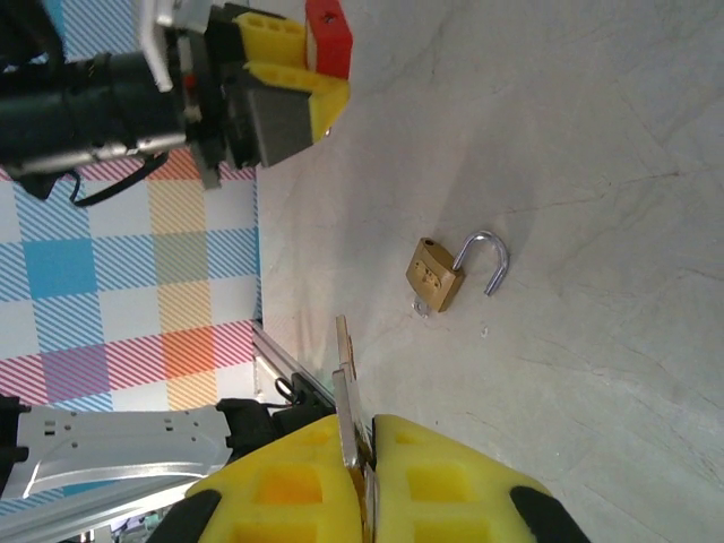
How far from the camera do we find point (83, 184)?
0.664 m

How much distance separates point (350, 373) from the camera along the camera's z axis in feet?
0.289

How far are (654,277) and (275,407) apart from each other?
18.06 inches

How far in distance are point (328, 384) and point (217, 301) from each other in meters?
0.326

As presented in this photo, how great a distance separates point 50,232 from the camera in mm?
655

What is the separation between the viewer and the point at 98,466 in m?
0.410

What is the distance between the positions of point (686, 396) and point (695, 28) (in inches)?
6.68

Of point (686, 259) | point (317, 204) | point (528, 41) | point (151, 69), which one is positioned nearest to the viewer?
point (686, 259)

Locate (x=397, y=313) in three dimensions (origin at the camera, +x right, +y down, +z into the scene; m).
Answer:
(0.039, 0.039, 0.422)

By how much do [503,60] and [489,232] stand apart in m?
0.111

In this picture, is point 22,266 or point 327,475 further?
point 22,266

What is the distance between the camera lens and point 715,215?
196 millimetres

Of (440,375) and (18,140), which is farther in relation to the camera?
(440,375)

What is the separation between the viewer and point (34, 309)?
0.665m

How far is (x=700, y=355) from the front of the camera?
0.680ft

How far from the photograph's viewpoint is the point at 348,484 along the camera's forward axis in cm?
6.8

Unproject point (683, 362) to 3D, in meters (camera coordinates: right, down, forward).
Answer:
(0.159, 0.043, 0.214)

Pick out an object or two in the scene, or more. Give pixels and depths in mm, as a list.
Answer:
- key (347, 390): 84 mm
- table (588, 170): 244 mm
